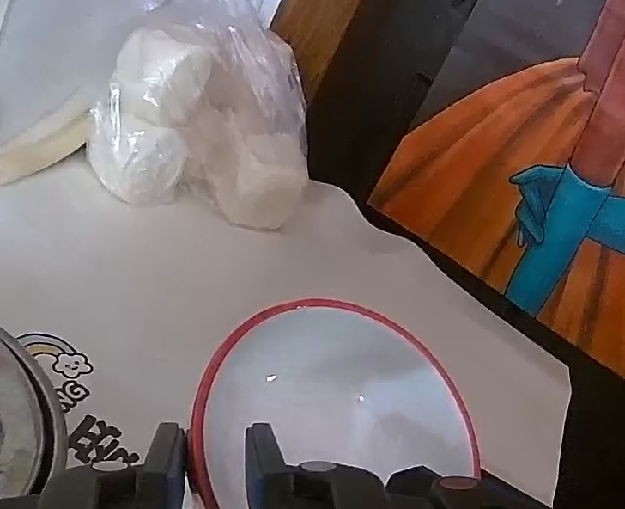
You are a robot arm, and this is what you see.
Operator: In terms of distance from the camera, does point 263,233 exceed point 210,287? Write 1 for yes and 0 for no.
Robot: 1
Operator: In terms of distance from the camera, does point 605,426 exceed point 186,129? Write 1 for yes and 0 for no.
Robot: 1
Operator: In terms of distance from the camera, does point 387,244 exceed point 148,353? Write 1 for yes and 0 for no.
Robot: 1
